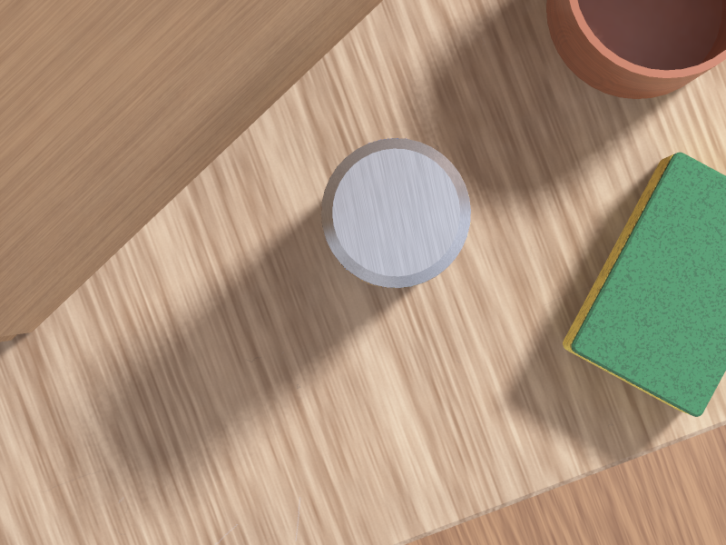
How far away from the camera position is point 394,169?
2.179 feet

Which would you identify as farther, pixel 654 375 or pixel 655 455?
pixel 655 455

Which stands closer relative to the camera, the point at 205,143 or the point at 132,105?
the point at 132,105

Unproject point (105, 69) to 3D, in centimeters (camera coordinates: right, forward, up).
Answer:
(-6.3, 46.5, 5.0)

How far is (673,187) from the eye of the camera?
2.492 feet

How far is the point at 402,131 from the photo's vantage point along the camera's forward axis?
0.799 meters

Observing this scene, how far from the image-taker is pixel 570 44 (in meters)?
0.760

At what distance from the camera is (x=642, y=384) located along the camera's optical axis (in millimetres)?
759

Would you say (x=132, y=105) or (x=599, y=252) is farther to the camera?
(x=599, y=252)

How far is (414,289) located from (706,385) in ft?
0.422

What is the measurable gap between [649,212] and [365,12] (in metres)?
0.144

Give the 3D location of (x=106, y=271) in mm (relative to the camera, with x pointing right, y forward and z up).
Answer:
(-108, 798, 1)

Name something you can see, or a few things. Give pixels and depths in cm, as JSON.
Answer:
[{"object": "sponge", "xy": [663, 291], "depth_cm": 75.9}]

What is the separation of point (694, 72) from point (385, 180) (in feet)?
0.452

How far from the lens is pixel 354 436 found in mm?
797

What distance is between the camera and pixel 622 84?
2.487 ft

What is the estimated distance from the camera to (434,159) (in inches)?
26.18

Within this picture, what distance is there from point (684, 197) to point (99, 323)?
0.249 meters
